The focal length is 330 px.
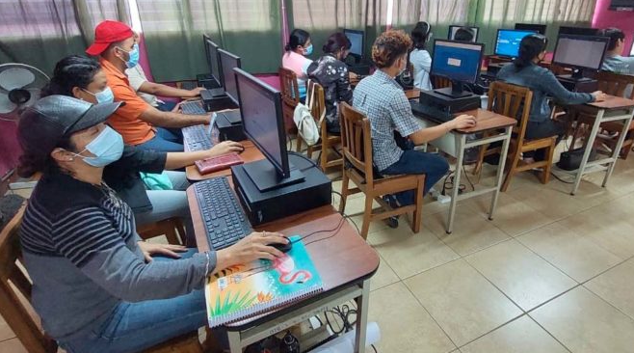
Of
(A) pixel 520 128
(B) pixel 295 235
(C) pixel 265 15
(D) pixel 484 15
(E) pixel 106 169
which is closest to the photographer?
(B) pixel 295 235

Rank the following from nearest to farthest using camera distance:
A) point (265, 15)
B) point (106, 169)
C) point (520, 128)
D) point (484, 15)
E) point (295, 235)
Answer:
point (295, 235)
point (106, 169)
point (520, 128)
point (265, 15)
point (484, 15)

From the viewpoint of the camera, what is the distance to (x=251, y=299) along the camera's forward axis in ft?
2.77

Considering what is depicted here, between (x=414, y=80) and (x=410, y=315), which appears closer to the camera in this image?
(x=410, y=315)

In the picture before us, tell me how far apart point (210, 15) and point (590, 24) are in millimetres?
6118

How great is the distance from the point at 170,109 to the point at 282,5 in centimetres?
168

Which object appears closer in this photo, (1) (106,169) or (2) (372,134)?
(1) (106,169)

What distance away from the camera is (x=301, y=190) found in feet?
3.73

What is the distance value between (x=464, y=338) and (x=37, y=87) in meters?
3.40

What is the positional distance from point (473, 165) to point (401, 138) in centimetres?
145

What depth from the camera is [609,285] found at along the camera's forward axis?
1.83 meters

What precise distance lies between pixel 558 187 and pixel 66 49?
14.5ft

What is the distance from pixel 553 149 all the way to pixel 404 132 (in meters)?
1.68

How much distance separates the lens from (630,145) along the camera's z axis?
10.5ft

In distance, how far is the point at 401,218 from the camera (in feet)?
8.07

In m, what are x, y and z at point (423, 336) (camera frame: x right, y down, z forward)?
(0.51, 0.76, 1.59)

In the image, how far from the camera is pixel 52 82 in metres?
1.69

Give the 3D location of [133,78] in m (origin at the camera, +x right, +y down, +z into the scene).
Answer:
(-1.56, -0.83, 2.81)

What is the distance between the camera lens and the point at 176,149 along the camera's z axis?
221cm

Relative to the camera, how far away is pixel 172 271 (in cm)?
87

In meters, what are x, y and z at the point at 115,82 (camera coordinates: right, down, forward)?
(-1.17, -0.55, 1.92)

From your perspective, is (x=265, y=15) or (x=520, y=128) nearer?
(x=520, y=128)

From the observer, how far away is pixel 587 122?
2.82 metres
